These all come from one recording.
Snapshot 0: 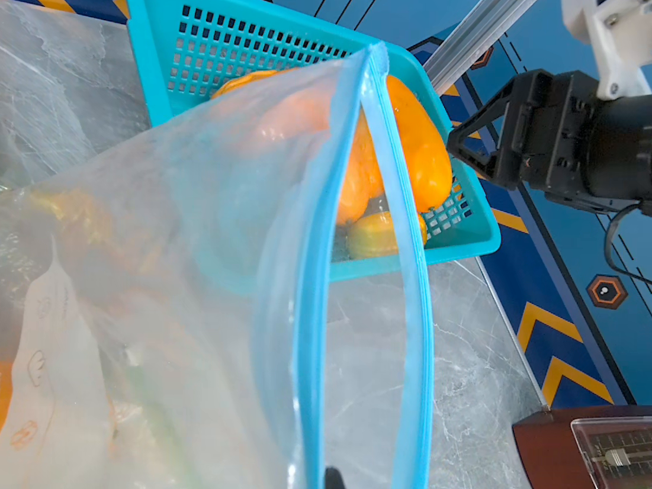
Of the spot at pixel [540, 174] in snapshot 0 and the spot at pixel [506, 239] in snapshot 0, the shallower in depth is the spot at pixel [540, 174] in snapshot 0.
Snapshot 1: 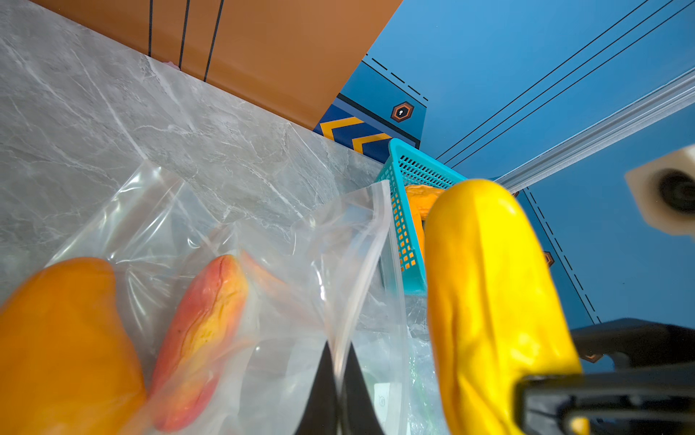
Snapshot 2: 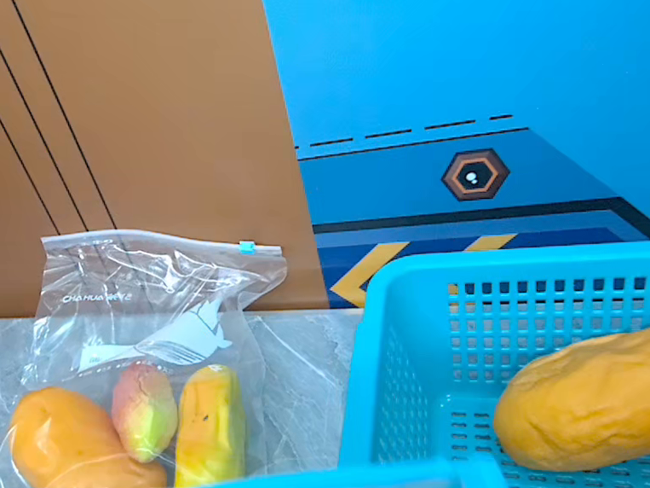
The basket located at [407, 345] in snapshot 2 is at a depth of 42.1 centimetres.
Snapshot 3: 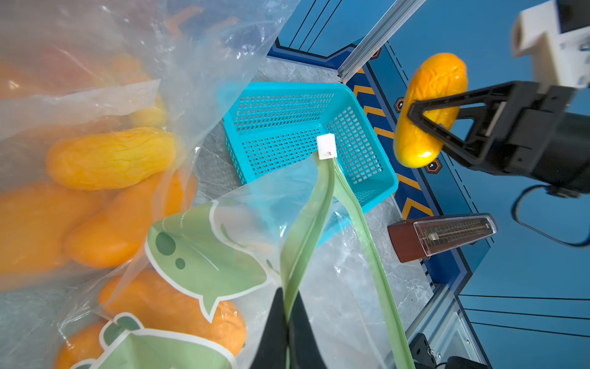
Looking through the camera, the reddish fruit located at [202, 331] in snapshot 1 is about 18.8 centimetres away.
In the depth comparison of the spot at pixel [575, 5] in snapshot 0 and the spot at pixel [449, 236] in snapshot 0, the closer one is the spot at pixel [575, 5] in snapshot 0.
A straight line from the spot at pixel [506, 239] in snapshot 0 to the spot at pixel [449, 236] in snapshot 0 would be 22.5 centimetres long.
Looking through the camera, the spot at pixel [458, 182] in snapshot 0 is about 47.9 centimetres away.
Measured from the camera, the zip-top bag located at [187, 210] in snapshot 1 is 27.9 centimetres away.
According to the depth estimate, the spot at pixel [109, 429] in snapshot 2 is 42.4 centimetres from the camera.
